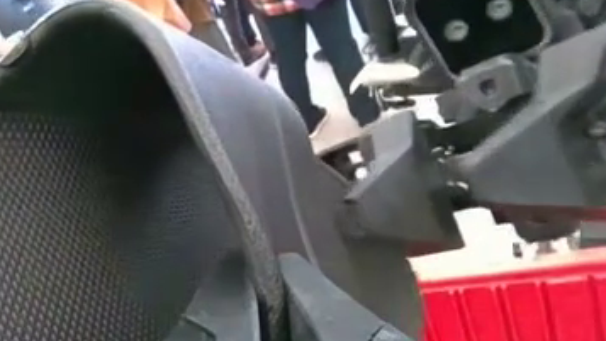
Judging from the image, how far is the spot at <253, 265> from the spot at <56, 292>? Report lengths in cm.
7.7 cm.

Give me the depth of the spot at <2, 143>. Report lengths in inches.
5.5 in.

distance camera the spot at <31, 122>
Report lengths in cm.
14.4 cm.

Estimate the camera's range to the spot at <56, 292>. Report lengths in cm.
13.9 cm.

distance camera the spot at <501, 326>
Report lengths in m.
0.471 m.

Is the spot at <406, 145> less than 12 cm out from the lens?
No.

